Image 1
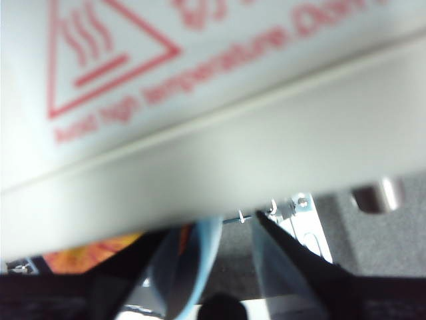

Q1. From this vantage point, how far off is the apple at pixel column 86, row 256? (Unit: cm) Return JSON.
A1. {"value_cm": 13.0}

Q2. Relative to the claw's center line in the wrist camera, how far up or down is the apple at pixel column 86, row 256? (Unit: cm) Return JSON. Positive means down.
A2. {"down_cm": 1.4}

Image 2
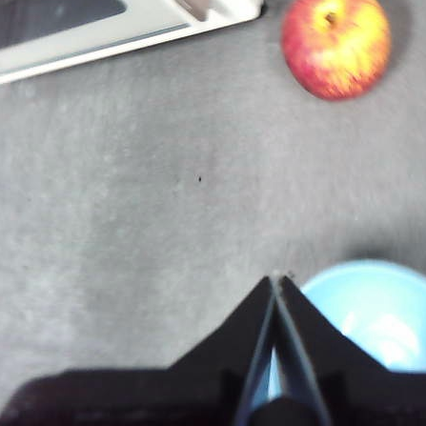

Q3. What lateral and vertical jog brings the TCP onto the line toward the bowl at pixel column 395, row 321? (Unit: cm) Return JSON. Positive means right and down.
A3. {"right_cm": 7.6, "down_cm": 9.9}

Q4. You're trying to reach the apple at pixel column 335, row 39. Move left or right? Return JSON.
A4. {"value": "right"}

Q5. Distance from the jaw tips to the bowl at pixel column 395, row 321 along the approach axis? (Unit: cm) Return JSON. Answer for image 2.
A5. {"value_cm": 11.5}

